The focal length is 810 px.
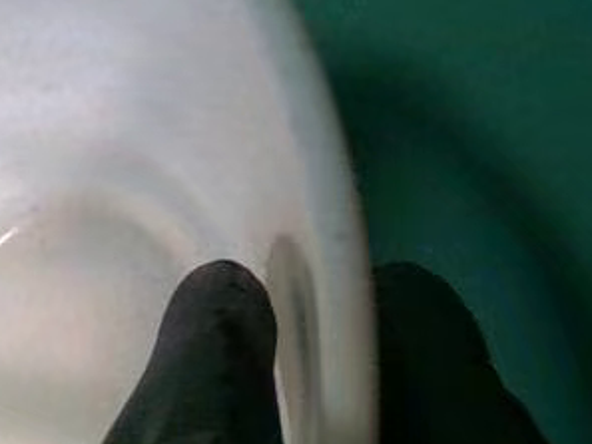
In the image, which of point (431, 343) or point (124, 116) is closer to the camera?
point (431, 343)

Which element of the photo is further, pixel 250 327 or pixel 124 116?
pixel 124 116

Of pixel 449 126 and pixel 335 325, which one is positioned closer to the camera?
pixel 335 325

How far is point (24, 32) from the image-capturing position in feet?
0.42

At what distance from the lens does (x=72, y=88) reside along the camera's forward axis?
0.426 feet

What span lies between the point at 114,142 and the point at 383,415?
0.249 feet

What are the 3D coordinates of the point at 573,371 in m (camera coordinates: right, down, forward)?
(0.033, 0.018, 0.099)

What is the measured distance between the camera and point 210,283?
86mm

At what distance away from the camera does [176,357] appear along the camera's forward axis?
2.96 inches

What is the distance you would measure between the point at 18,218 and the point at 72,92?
2.6 cm

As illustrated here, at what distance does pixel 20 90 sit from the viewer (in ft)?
0.44

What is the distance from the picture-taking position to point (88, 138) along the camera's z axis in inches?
5.17

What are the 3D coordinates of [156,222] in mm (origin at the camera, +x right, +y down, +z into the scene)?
(-22, 0, 126)

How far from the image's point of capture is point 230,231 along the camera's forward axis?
0.11 metres

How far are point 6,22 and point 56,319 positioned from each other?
0.05 m

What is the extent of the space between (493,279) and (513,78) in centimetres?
2.7

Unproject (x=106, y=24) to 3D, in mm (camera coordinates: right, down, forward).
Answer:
(-29, -30, 120)

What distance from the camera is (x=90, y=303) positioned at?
0.13 metres

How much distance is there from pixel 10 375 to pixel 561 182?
0.306 ft

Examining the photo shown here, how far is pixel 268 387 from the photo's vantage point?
0.240 feet
